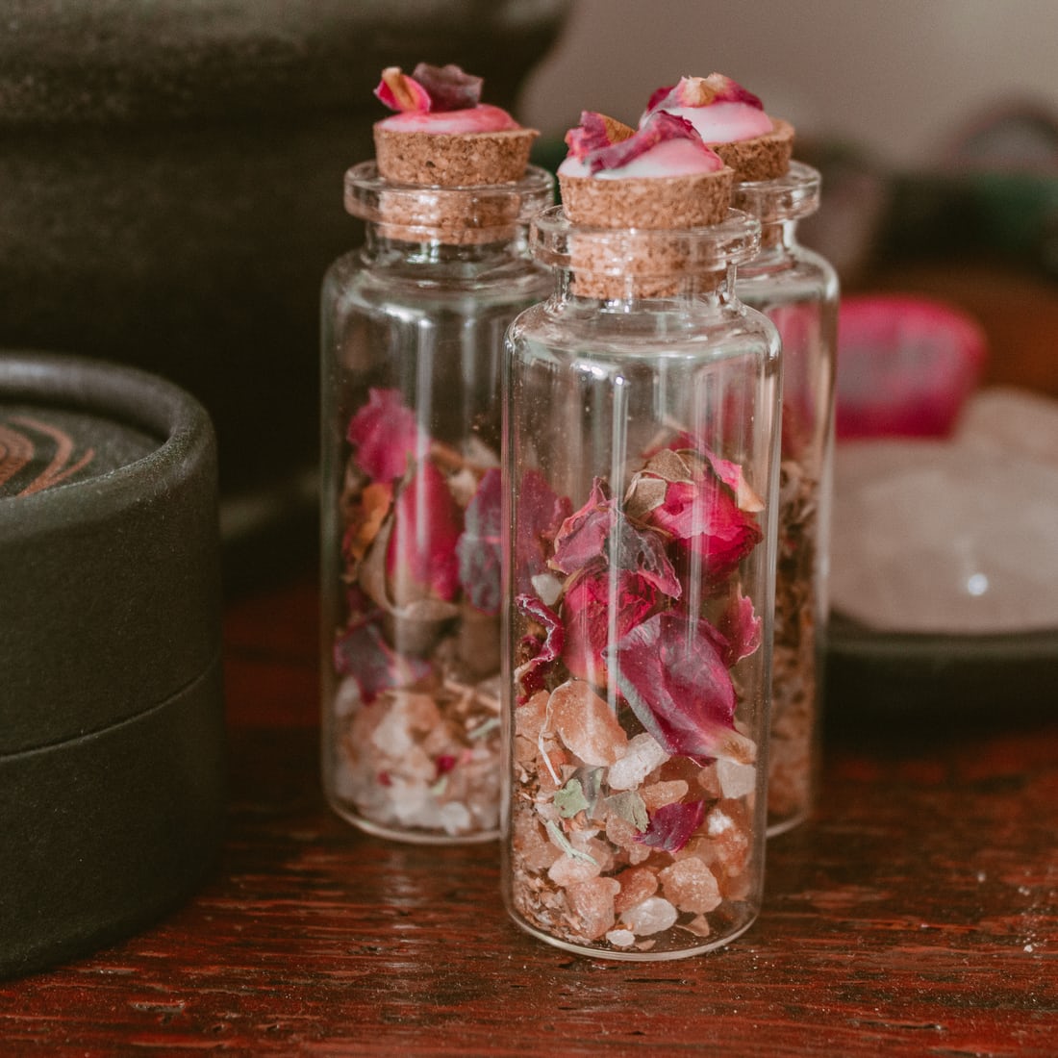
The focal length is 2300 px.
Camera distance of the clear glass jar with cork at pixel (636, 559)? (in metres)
0.197 m.

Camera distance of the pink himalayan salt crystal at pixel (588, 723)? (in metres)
0.199 m.

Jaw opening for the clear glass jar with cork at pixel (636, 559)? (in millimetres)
23 mm.

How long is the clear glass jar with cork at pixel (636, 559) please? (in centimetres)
7.2 cm.

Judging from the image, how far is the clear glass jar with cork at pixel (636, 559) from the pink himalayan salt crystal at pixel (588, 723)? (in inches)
0.6 in.

